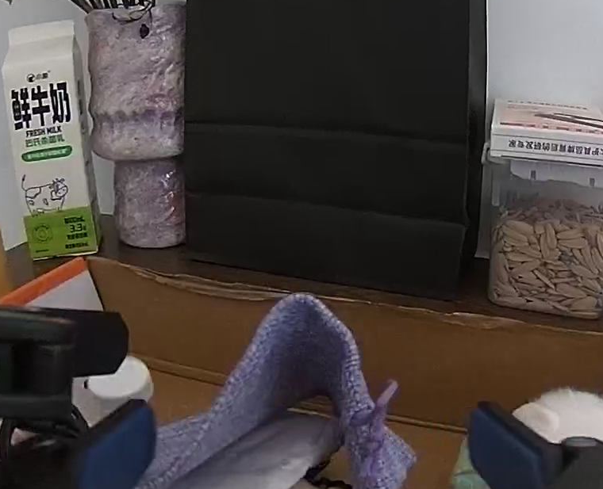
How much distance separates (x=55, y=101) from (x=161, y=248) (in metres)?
0.18

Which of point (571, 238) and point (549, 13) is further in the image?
point (549, 13)

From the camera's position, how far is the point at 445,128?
0.42 meters

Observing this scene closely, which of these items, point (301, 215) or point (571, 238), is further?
point (301, 215)

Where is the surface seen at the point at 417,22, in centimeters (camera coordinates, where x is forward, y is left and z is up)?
(40.9, -8.5, 16.5)

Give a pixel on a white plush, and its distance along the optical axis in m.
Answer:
[575, 412], 0.171 m

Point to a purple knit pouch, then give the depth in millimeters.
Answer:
(305, 357), 172 millimeters

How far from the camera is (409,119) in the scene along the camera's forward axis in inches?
17.13

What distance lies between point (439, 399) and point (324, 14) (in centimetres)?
30.6

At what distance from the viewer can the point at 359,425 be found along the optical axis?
16.1 centimetres

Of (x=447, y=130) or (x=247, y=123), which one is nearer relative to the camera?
(x=447, y=130)

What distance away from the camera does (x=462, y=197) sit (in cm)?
43.5

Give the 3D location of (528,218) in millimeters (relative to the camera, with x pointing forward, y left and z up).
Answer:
(418, -169, 21)

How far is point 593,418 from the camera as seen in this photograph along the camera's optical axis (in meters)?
0.17

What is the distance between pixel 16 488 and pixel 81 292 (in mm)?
293

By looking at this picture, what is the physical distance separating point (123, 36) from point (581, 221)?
420 mm

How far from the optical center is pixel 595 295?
41.1 centimetres

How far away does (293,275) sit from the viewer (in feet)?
1.70

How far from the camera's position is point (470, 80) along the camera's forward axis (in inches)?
15.87
